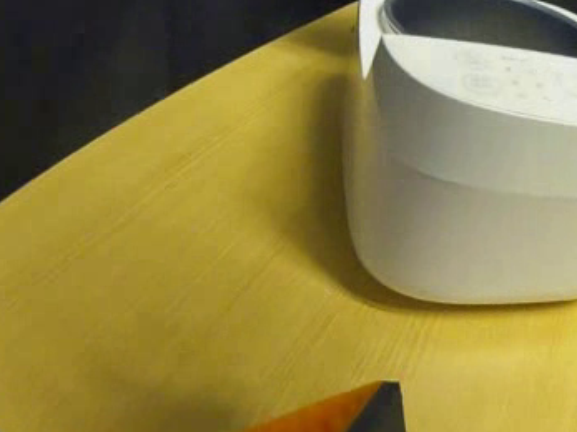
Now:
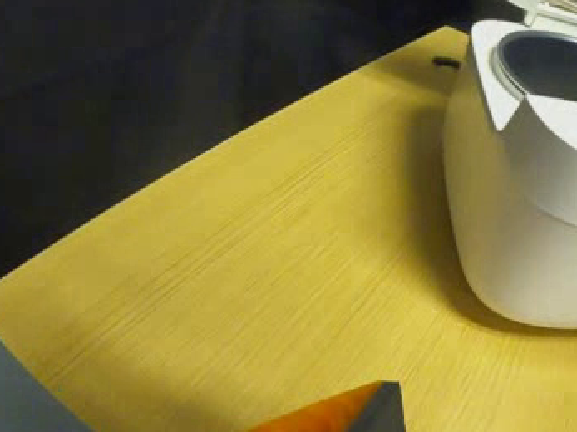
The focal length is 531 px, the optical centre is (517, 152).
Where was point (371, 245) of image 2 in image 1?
[262, 222]
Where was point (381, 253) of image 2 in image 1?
[272, 230]
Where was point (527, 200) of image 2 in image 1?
[402, 159]
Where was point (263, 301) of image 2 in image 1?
[147, 285]
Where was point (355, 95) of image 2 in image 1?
[262, 68]
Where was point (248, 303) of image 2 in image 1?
[132, 288]
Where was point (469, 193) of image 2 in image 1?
[353, 157]
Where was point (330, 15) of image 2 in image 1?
out of view
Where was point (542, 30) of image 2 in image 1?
out of view
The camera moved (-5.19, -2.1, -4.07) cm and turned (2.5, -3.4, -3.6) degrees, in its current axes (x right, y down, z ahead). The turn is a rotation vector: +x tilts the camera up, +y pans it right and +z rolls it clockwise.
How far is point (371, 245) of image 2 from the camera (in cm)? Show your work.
In image 1: (262, 222)
Lens distortion: too large to triangulate
Depth by eye ≈ 40.1 cm
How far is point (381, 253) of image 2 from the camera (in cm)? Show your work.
In image 1: (272, 230)
Lens distortion: too large to triangulate
Depth by eye ≈ 39.7 cm
